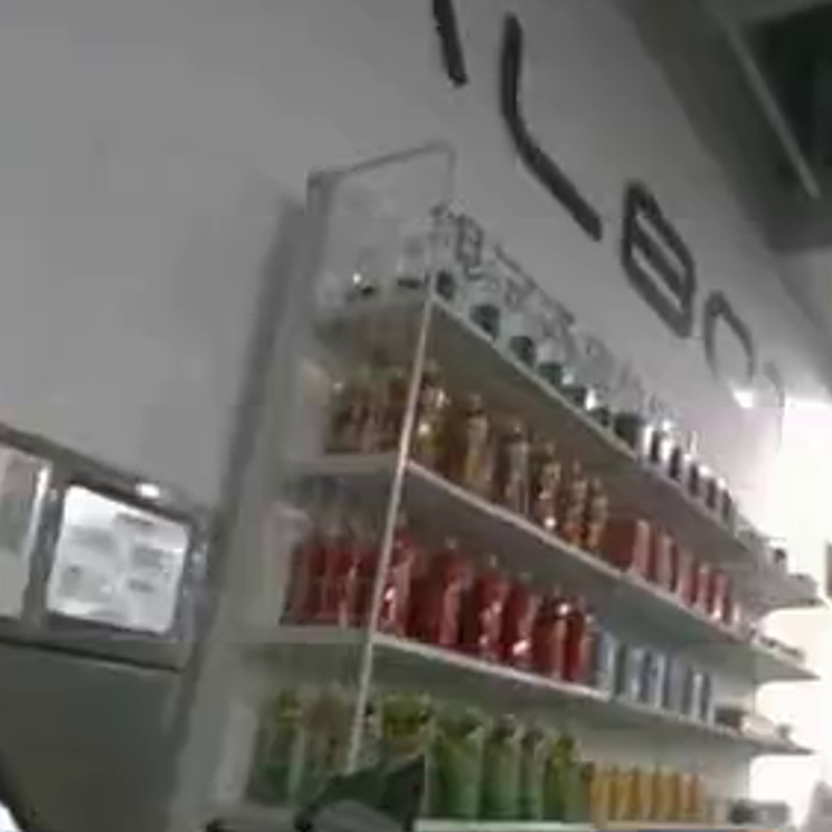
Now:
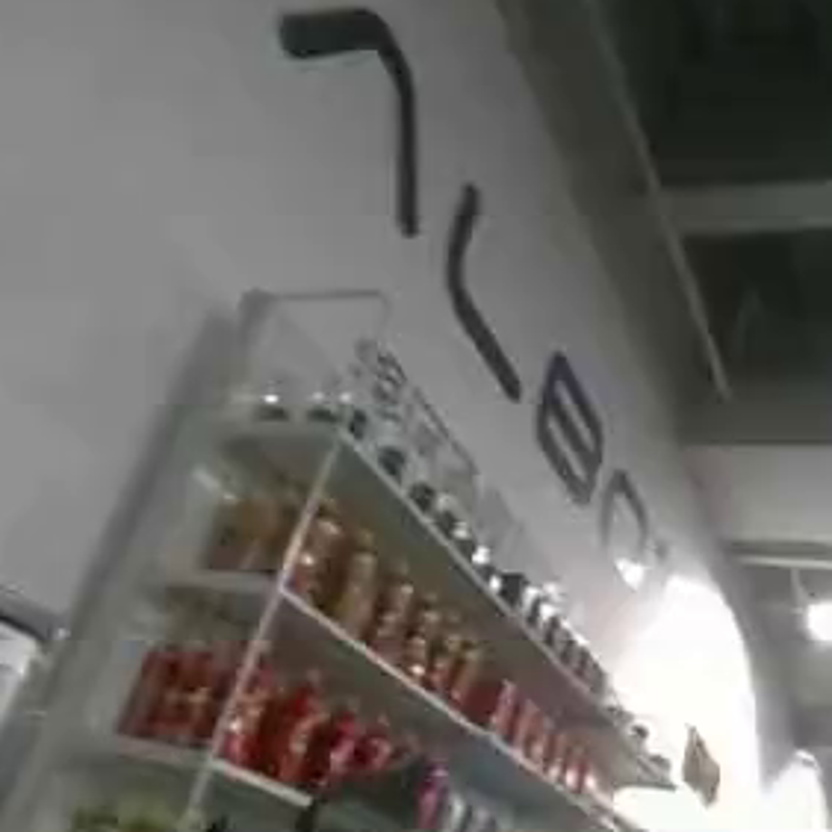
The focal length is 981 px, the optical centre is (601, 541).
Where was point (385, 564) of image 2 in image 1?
[498, 425]
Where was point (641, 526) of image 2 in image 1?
[747, 347]
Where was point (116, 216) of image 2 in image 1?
[169, 119]
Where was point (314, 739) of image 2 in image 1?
[464, 602]
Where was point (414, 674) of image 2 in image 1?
[548, 527]
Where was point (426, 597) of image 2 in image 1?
[545, 450]
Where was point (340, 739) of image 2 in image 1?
[489, 598]
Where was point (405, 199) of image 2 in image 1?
[449, 53]
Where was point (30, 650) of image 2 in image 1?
[184, 535]
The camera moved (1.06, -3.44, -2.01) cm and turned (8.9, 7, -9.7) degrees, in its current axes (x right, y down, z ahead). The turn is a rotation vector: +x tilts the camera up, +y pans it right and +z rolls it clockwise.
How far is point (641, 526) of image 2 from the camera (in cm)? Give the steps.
Same point in image 1: (747, 347)
Lens distortion: small
Corrected for the turn = (747, 347) rotated by (-8.9, -7, 9.7) degrees = (642, 519)
Shift in y = 519 - 526 = -7 px, too small to triangulate
Estimated depth ~ 489.8 cm
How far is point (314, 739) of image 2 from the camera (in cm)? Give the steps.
Same point in image 1: (464, 602)
Lens distortion: small
Corrected for the turn = (464, 602) rotated by (-8.9, -7, 9.7) degrees = (313, 725)
Shift in y = 725 - 739 = -14 px
Pixels from centre = 725 - 541 = 184 px
Depth = (focal length * move down - pixels from centre * move ahead) / shift = (981 * (-3.44) - 184 * (-2.01)) / (-14) = (-3374.64 - (-369.84)) / (-14) = -3004.8 / (-14) = 214.6 cm
